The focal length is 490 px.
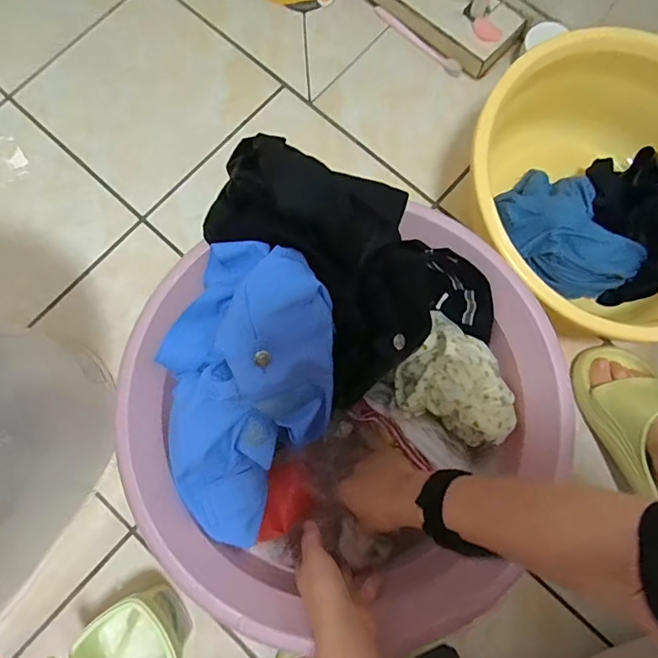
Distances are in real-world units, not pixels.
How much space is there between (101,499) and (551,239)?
66.4 centimetres

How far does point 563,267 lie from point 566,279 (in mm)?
18

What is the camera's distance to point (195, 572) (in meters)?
0.461

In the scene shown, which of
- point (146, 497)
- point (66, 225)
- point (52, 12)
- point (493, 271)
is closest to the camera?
point (146, 497)

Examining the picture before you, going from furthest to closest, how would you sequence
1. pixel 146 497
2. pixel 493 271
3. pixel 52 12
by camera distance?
pixel 52 12 → pixel 493 271 → pixel 146 497

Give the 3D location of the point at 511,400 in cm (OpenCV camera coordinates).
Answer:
(19.4, 7.6, 52.4)

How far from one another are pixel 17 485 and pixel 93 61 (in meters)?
0.679

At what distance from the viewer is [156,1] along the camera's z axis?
32.08 inches

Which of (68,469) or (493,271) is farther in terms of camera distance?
(68,469)

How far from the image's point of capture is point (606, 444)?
2.111 feet

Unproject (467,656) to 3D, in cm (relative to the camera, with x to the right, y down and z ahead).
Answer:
(16.3, 38.5, 57.8)

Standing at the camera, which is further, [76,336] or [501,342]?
[76,336]

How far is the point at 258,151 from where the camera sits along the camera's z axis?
1.430 feet

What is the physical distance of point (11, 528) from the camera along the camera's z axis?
73.1cm

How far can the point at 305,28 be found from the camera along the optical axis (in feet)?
2.661

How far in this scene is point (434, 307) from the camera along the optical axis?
0.568m

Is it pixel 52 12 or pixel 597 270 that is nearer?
pixel 597 270

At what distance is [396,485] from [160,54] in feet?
2.485

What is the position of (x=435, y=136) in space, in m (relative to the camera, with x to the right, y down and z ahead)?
(0.163, -0.294, 0.752)

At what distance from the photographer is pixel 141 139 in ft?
2.520

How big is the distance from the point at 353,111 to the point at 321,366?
1.610 feet

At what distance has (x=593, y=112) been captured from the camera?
691 mm

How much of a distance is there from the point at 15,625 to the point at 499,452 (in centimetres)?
63.9
